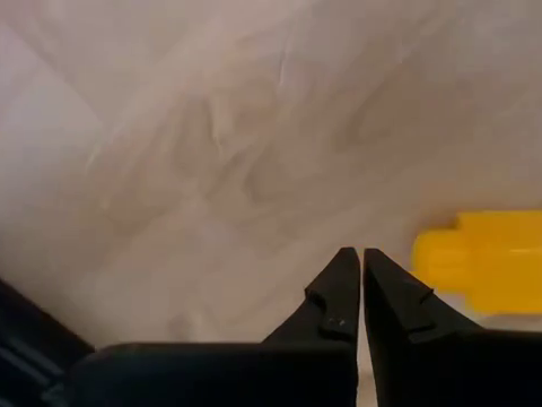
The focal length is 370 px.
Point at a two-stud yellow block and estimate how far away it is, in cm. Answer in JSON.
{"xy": [508, 259], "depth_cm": 13.8}
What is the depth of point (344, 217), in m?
0.18
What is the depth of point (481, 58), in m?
0.14
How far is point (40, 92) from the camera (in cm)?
16.1
